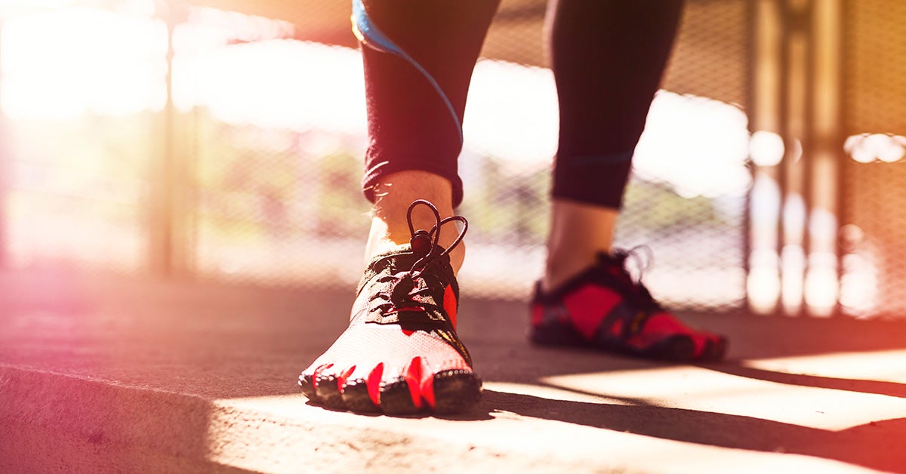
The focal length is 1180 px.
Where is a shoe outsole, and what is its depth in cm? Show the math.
Pixel: (395, 393)
Opposite edges: (303, 393), (480, 393)
Span in pixels = 480 − 303 = 177 px
True span ≈ 9.6 cm
Depth = focal length × true span ÷ span in pixels = 1180 × 9.6 ÷ 177 = 64.0 cm
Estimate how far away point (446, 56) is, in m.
0.754
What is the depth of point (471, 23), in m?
0.763
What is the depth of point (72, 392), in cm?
69.4
